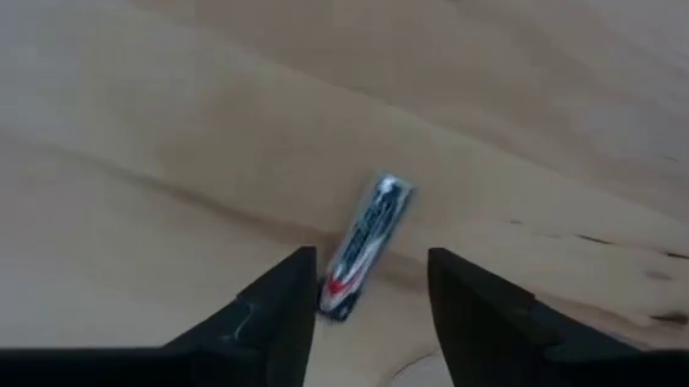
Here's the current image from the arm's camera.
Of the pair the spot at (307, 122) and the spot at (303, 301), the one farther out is the spot at (307, 122).
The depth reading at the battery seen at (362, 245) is fourteen centimetres.
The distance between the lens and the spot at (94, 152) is twelve centimetres.
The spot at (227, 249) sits thirteen centimetres from the camera.
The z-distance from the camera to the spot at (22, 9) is eleven centimetres.
